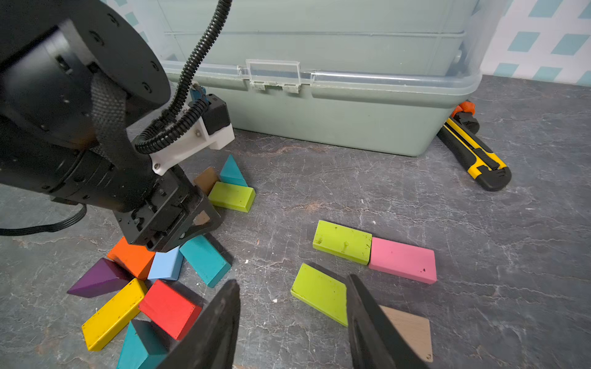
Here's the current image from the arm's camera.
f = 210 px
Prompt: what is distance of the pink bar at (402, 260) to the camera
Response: About 8 in.

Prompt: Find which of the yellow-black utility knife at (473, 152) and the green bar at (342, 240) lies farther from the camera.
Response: The yellow-black utility knife.

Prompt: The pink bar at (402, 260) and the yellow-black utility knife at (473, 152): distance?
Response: About 7 in.

